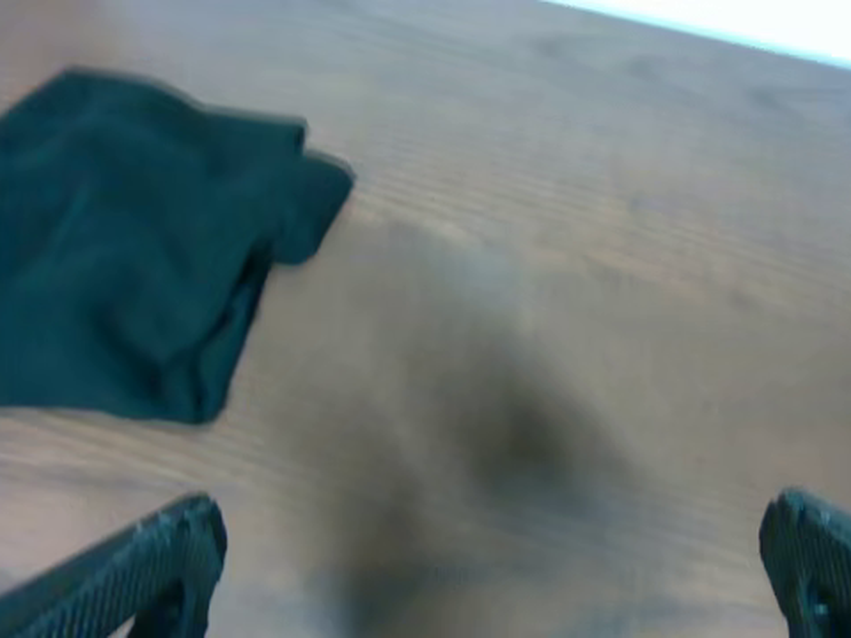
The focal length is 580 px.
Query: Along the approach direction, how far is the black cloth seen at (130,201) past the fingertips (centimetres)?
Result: 21.0
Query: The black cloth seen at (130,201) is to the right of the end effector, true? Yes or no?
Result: No.
